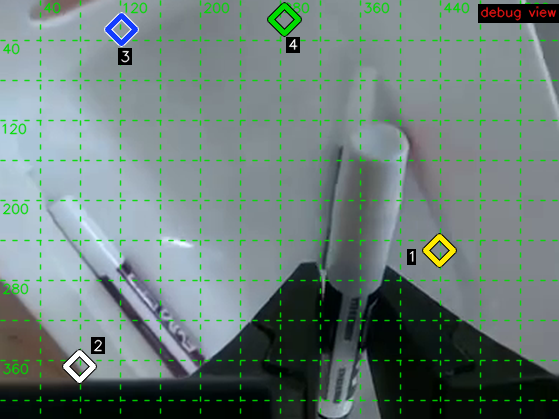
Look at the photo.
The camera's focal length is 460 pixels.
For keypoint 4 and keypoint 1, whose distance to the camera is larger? keypoint 1
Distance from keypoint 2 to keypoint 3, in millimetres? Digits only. 120
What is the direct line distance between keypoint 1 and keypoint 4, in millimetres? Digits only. 113
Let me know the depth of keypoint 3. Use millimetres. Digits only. 151
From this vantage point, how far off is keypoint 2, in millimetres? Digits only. 171
